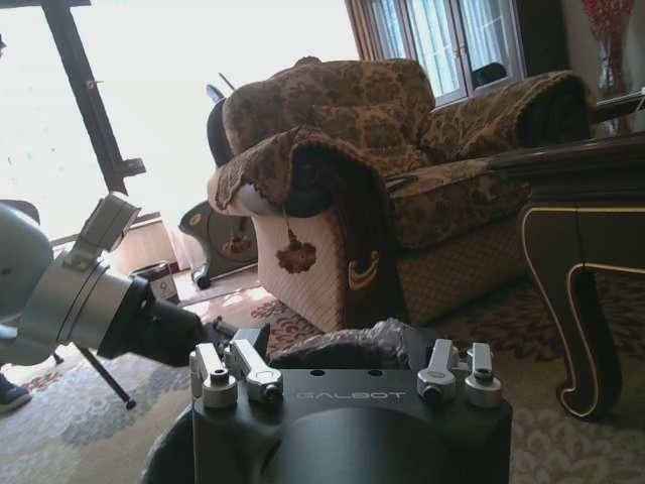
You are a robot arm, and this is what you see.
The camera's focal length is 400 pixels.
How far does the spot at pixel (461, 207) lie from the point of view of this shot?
111.5 cm

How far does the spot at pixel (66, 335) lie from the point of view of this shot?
29.5 cm

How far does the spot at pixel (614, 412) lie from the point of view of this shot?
73.3 cm

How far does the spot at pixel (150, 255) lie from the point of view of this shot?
350.9 cm

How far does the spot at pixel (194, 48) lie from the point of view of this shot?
334.0 cm

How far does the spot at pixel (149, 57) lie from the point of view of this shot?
325.0 cm

